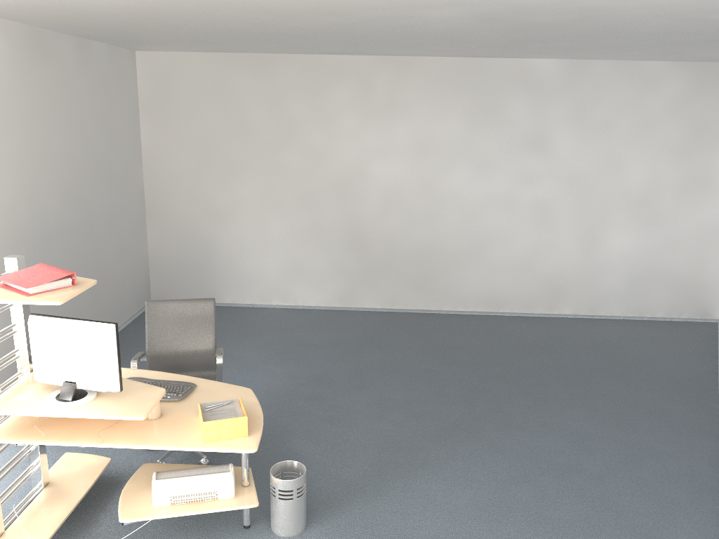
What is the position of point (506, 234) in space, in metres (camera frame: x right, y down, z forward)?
(1.75, -0.41, 7.40)

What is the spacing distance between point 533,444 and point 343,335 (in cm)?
270

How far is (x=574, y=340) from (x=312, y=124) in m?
3.81

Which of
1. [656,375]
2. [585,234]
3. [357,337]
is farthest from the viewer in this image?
[585,234]

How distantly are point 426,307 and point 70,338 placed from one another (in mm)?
5033

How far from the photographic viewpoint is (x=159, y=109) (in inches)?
284

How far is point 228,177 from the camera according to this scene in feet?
24.2

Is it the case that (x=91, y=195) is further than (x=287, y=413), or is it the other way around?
(x=91, y=195)

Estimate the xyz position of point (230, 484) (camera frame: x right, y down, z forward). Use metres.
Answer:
(-0.71, 1.18, 3.41)

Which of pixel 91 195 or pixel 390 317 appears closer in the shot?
pixel 91 195

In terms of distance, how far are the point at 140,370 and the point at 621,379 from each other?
14.1 ft

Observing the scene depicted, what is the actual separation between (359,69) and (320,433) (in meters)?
4.18

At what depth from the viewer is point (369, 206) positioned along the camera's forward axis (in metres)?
7.38

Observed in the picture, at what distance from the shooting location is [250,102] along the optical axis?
7.14m

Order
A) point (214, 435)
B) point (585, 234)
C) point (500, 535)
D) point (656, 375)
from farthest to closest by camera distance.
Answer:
point (585, 234) → point (656, 375) → point (500, 535) → point (214, 435)

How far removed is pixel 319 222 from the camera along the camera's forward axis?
7.45m

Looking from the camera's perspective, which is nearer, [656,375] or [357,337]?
[656,375]

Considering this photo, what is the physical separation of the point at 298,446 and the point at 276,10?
9.83 feet

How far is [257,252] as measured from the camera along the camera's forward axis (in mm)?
7576

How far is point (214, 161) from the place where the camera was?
7.33m

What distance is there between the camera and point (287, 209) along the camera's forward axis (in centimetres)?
743

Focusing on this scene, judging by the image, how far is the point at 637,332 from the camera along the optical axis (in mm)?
7123

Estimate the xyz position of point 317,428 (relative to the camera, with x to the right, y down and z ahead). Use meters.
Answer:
(-0.32, 1.23, 4.81)
